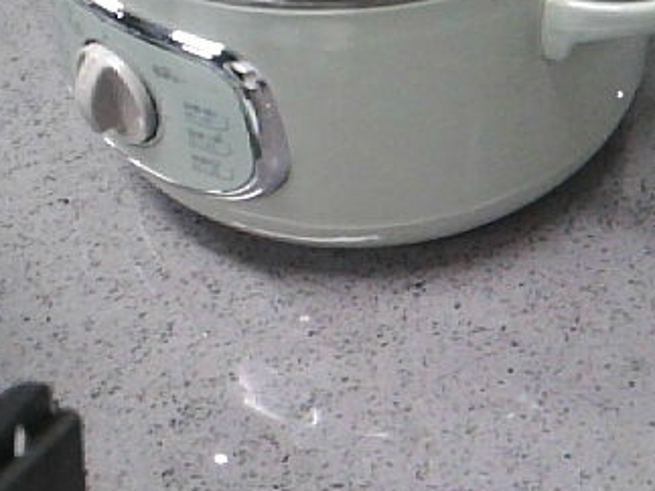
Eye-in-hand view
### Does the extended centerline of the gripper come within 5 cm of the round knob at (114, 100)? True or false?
False

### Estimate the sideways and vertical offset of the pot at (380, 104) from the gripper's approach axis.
0.1 in to the left and 0.9 in down

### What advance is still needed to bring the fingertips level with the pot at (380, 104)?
Around 8.5 in

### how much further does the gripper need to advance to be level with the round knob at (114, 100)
Around 9.5 in

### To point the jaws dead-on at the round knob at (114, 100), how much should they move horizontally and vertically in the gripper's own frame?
3.8 in to the left and 1.2 in down

